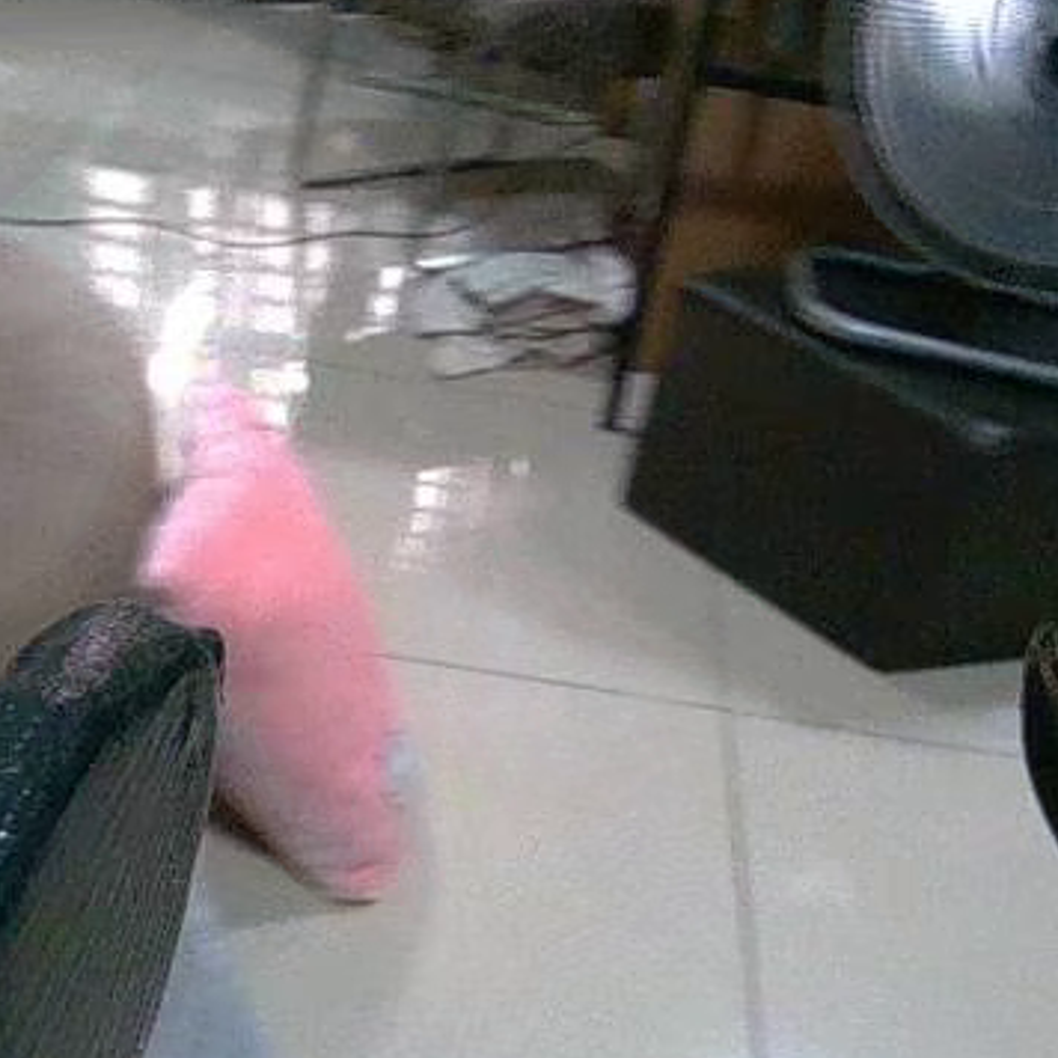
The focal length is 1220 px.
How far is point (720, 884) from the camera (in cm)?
101.8
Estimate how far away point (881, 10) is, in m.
1.07
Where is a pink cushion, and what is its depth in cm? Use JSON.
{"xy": [248, 560], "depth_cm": 78.9}
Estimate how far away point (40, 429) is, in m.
0.75
